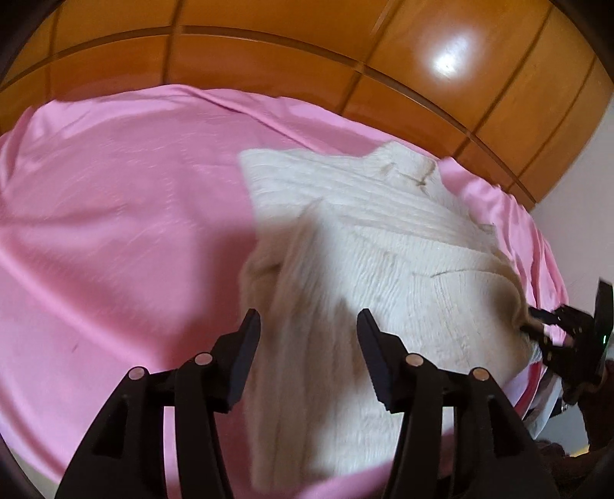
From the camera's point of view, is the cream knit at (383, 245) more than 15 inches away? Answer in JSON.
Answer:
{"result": false}
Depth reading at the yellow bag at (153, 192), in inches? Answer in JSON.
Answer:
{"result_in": null}
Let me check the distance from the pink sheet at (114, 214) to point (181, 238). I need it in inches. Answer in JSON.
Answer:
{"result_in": 2.8}
